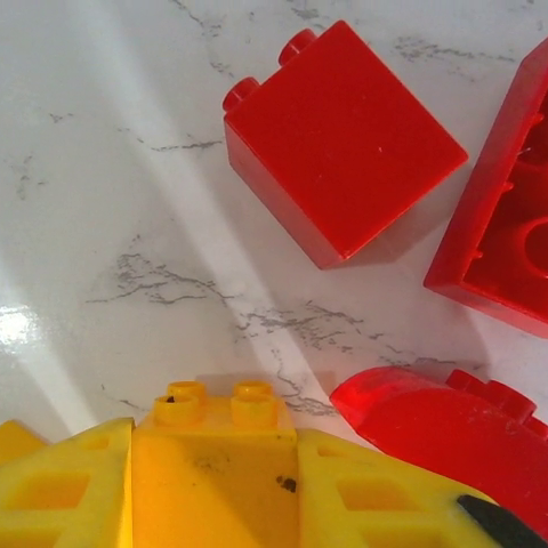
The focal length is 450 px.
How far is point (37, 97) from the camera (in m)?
0.128
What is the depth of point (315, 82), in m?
0.090
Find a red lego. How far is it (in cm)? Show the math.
Location: (331, 142)
Edges: (275, 74), (397, 216)
Size in the image = √((397 − 275)² + (216 − 74)²) = 187 px
Physical size ≈ 3.8 cm
Distance from the camera = focal length × physical size ÷ size in the image = 450 × 3.8 ÷ 187 = 9.1 cm
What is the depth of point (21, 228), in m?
0.126
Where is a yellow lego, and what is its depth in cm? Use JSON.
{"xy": [217, 470], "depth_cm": 7.8}
